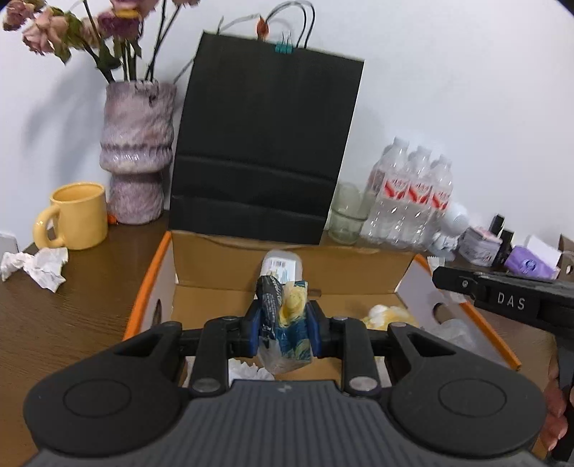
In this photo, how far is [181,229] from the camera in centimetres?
40.9

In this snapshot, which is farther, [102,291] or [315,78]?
[315,78]

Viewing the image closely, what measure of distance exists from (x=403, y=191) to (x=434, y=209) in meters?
0.10

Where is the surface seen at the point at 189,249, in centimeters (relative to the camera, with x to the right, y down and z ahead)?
(-10.5, 0.9, 28.1)

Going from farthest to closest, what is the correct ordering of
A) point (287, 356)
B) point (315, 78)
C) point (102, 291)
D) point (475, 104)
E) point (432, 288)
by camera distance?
1. point (475, 104)
2. point (315, 78)
3. point (432, 288)
4. point (102, 291)
5. point (287, 356)

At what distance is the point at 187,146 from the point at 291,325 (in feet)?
1.08

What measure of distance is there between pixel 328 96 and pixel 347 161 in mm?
184

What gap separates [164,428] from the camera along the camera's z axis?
41 millimetres

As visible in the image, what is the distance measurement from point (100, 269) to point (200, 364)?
1.010 ft

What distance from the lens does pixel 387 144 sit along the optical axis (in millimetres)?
502

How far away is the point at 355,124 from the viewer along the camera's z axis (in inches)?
18.79

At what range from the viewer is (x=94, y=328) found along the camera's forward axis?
207 mm

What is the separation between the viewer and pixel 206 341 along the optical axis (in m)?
0.08

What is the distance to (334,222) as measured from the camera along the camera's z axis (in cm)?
51.2

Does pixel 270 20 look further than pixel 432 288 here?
Yes

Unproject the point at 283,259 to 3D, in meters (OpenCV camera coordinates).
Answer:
(-0.002, 0.019, 0.274)

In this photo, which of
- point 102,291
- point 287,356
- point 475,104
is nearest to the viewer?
point 287,356

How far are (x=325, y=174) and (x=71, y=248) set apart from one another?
402 mm

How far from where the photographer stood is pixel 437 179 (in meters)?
0.50

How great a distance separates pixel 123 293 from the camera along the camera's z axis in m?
0.27

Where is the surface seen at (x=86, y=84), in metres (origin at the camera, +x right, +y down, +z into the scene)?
(-0.411, -0.322, 0.366)

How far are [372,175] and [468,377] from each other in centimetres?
51.5
